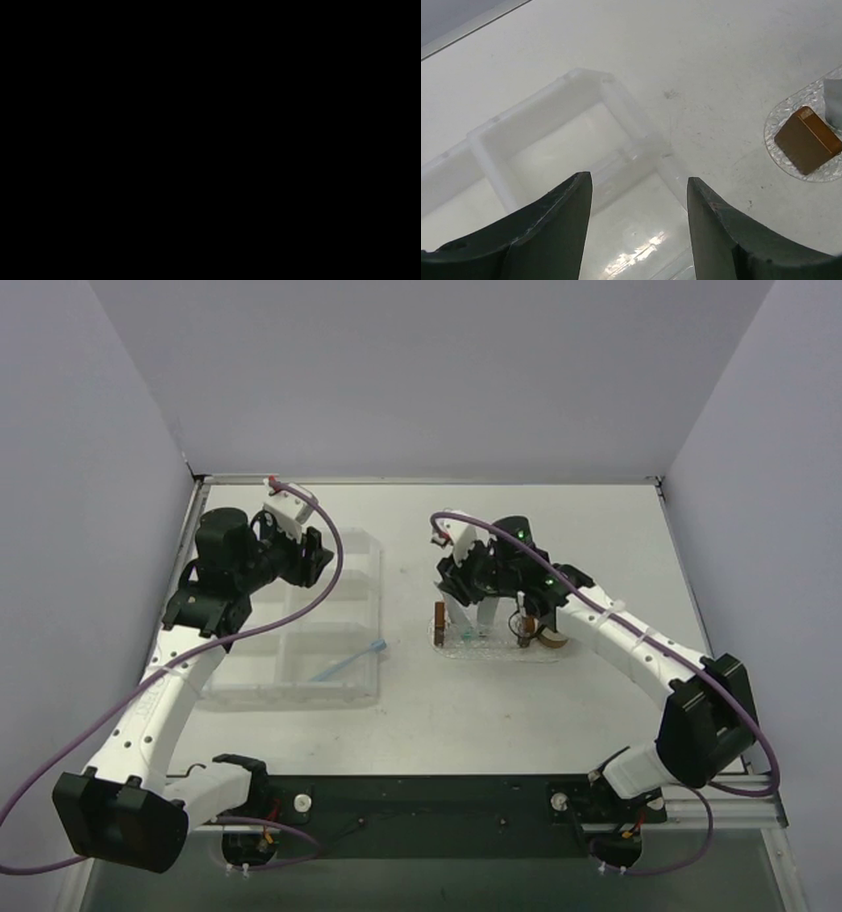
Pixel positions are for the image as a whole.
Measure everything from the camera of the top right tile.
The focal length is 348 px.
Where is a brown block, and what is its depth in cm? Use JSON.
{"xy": [808, 140], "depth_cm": 36.1}
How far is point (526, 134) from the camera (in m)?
0.417
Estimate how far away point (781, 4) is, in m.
0.508
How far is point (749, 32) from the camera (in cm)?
49.3
